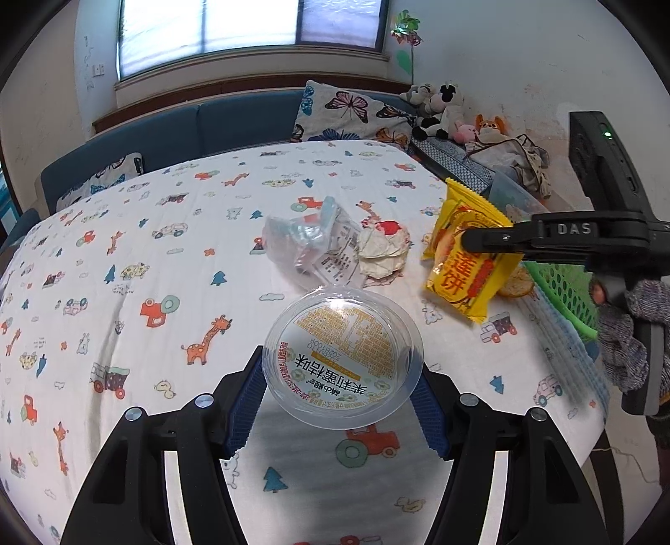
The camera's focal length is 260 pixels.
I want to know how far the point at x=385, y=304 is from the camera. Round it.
0.12 m.
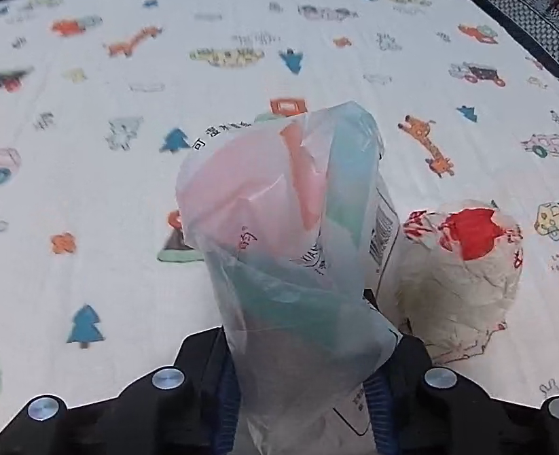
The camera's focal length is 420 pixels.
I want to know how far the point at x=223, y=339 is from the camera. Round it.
0.10 m.
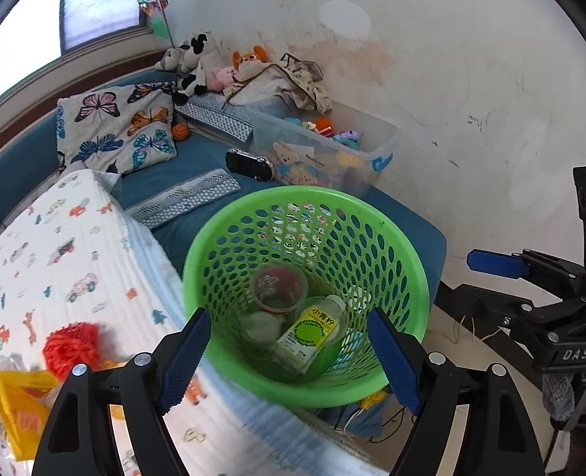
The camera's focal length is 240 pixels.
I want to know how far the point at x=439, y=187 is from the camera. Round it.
0.71 m.
